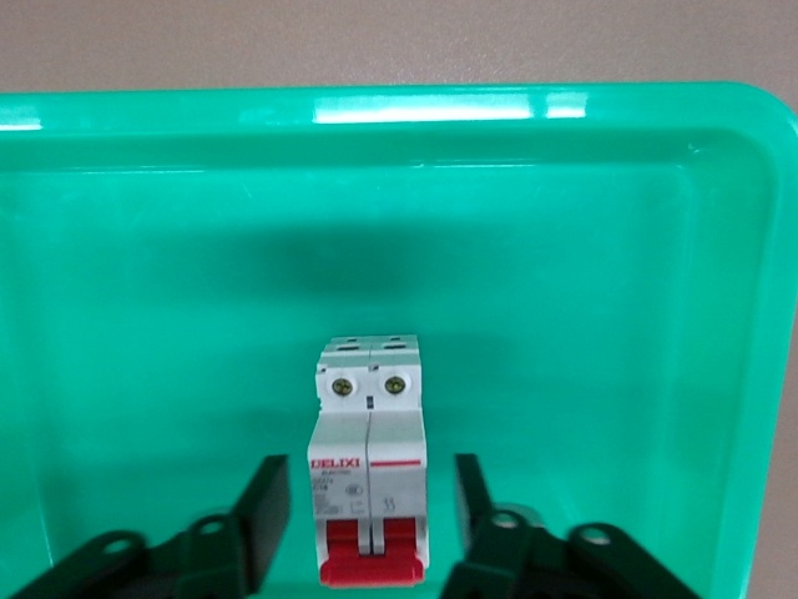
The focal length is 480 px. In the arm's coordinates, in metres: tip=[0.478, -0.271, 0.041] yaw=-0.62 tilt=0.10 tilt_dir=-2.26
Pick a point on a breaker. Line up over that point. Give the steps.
Breaker: at (367, 474)
Going straight down, the gripper lands at: (370, 477)
Offset right in the picture ≈ 0.000 m
Offset up in the picture ≈ 0.011 m
Picture right, in the arm's axes = (cos(yaw), sin(yaw)) = (cos(-0.62), sin(-0.62)) = (0.814, -0.581)
Picture up, in the arm's axes = (-sin(yaw), cos(yaw)) = (0.581, 0.814)
Move = offset right × picture right + offset up × picture up = 0.000 × (0.814, -0.581) + 0.011 × (0.581, 0.814) = (0.006, 0.009) m
Target = tip + move = (0.478, -0.271) + (0.006, 0.009) = (0.484, -0.262) m
Length of the move = √(0.006² + 0.009²) = 0.011 m
Lined up before the move (within 0.02 m)? 0.011 < 0.02, so yes
